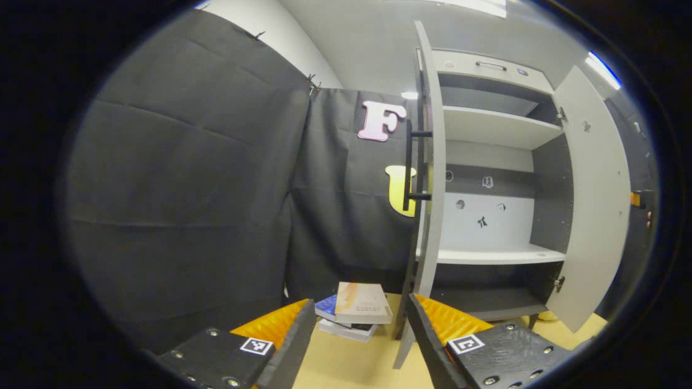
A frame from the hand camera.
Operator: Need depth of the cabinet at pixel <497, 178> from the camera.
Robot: Around 623 mm.
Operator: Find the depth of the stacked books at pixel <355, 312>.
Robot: Around 528 mm.
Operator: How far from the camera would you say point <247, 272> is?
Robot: Around 732 mm.
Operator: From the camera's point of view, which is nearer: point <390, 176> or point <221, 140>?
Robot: Point <221, 140>.
